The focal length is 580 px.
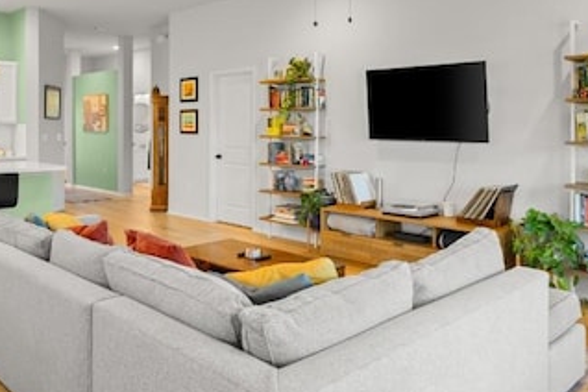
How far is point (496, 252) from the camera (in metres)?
2.78

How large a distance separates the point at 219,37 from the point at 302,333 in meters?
5.96

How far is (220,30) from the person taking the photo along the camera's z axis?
280 inches

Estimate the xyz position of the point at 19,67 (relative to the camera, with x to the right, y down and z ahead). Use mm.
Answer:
(-3824, -1784, 7652)

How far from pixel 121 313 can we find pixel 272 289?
55 cm

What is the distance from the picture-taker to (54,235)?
291 centimetres

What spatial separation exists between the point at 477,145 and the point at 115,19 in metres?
5.77

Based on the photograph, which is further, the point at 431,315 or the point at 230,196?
the point at 230,196

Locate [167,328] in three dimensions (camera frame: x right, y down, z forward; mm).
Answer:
(-421, 426, 1953)

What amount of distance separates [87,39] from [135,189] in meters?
3.07

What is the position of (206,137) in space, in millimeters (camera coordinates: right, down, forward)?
(-1164, -779, 7509)

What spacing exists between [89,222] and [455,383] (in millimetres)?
2334

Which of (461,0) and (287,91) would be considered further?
(287,91)

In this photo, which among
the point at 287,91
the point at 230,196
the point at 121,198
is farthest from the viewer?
the point at 121,198

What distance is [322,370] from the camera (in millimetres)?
1675

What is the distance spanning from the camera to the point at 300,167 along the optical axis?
6.25 metres

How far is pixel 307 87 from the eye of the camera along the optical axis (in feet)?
20.2

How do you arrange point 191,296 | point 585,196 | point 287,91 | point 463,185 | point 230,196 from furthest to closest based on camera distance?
point 230,196, point 287,91, point 463,185, point 585,196, point 191,296

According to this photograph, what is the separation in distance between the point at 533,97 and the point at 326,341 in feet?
11.8

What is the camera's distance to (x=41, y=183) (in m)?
6.02

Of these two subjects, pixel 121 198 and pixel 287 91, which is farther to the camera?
pixel 121 198

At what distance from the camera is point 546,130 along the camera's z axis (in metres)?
4.68

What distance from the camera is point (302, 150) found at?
6480 mm
